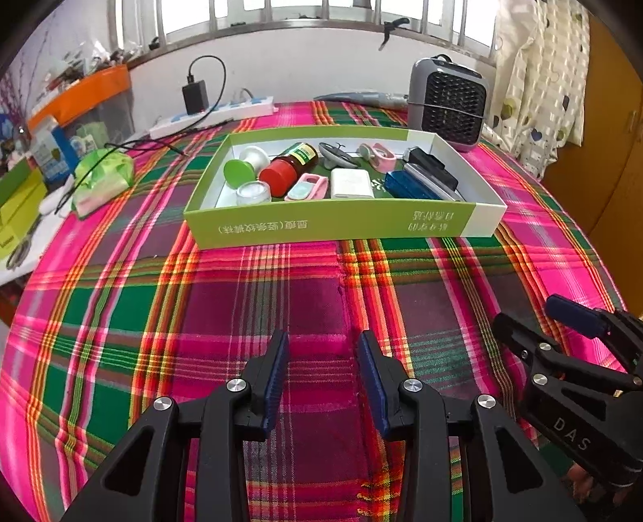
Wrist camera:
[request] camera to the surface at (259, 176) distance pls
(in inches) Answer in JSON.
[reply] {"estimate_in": 7.6}
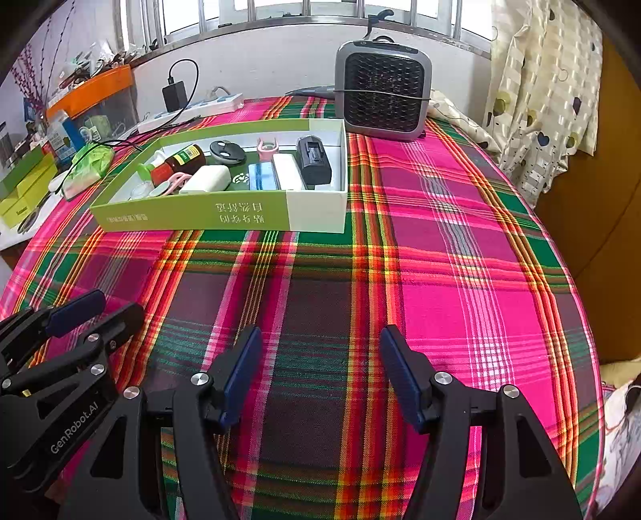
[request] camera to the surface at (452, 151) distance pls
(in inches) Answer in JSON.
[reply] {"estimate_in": 10.9}
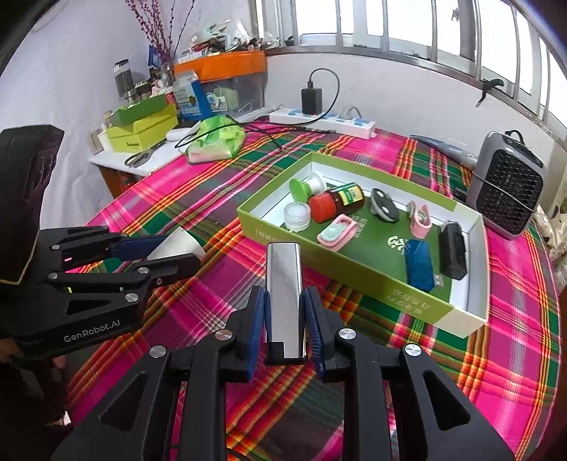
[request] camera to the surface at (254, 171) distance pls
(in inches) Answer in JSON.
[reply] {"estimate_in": 12.6}
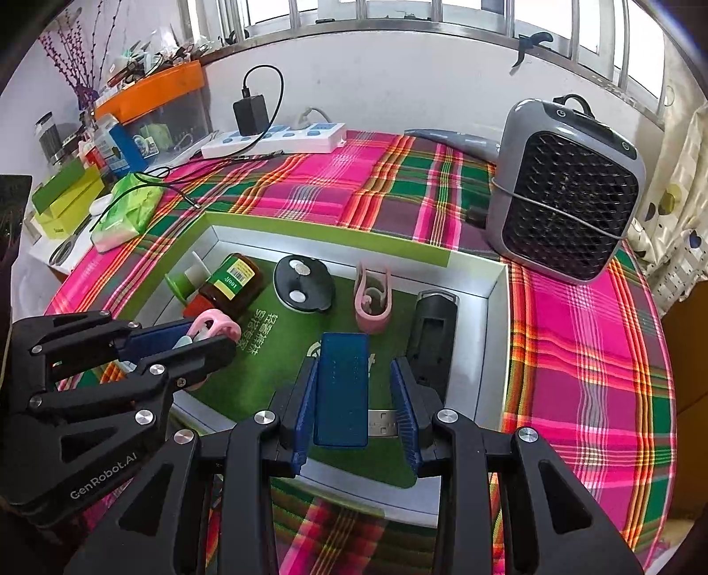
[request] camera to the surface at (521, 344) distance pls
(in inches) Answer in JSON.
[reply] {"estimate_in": 5.9}
